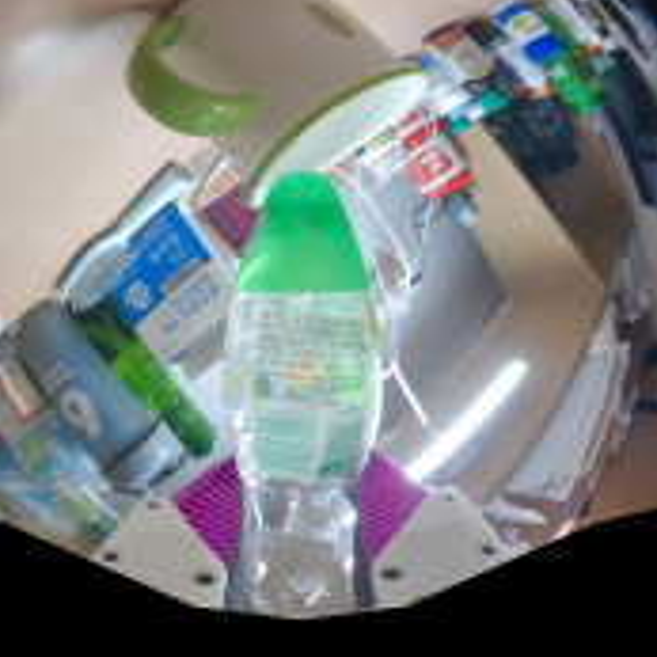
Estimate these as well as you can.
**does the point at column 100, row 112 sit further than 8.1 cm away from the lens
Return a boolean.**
true

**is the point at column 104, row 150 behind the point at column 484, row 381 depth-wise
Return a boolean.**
false

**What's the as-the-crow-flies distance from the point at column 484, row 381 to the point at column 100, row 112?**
about 55.2 cm

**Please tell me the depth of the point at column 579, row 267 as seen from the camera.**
about 42.7 cm

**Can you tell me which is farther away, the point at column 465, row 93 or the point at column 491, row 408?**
the point at column 491, row 408

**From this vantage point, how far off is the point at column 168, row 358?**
about 32.0 cm

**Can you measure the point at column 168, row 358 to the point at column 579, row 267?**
about 61.3 cm

